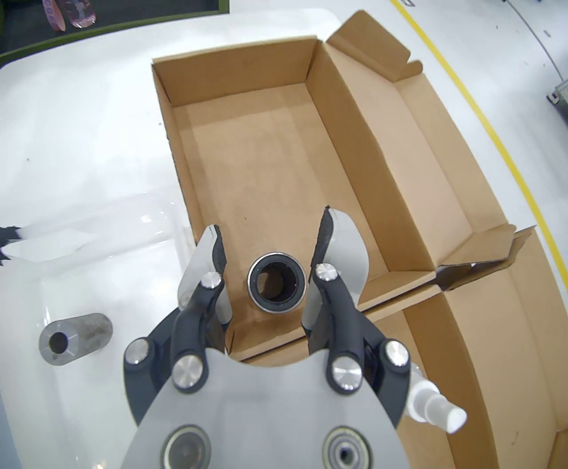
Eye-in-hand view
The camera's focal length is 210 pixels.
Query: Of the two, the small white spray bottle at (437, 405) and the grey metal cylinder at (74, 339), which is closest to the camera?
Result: the small white spray bottle
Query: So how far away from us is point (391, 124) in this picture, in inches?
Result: 10.8 in
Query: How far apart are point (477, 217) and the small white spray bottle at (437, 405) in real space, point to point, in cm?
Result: 33.9 cm
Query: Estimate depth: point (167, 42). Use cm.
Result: 31.7 cm
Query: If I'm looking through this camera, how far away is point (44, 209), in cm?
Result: 23.9 cm
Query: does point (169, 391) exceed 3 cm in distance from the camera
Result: yes
